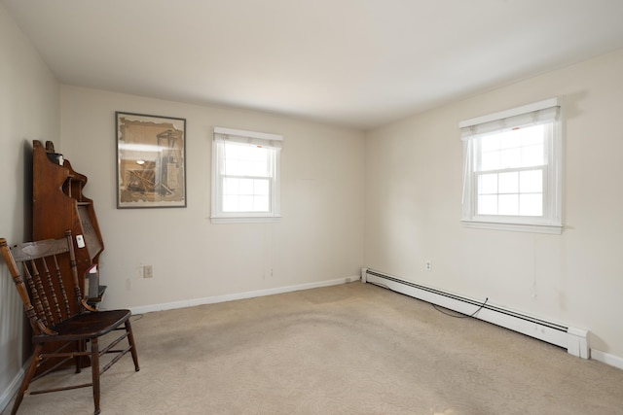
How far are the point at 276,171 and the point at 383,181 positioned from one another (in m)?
1.59

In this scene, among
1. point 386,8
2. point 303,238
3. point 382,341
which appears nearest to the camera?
point 386,8

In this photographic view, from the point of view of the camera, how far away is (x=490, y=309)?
311 cm

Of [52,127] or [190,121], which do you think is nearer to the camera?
[52,127]

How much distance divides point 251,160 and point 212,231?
104 cm

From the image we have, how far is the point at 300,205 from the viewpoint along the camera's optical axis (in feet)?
14.3

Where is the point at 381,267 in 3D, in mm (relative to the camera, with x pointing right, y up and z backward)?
(1041, -903, -4578)

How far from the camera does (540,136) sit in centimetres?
283

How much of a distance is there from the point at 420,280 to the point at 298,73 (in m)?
2.90

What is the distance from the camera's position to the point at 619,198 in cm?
234

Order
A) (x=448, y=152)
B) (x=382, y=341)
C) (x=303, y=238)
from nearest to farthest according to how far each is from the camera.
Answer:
(x=382, y=341)
(x=448, y=152)
(x=303, y=238)

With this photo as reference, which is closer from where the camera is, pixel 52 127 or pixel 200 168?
pixel 52 127

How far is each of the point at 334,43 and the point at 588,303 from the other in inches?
114

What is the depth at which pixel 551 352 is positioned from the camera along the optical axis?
2514mm

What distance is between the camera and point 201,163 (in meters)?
3.69

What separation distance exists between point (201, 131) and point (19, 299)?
2320 millimetres

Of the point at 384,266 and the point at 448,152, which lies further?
the point at 384,266

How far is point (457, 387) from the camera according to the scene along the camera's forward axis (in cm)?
203

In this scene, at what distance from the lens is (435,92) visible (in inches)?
128

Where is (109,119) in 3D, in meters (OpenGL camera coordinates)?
(-2.14, 0.94, -3.23)

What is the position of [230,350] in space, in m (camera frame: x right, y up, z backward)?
(-0.67, -1.18, -2.53)

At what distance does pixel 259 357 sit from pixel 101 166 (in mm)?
2534

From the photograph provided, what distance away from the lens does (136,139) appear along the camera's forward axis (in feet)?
11.0
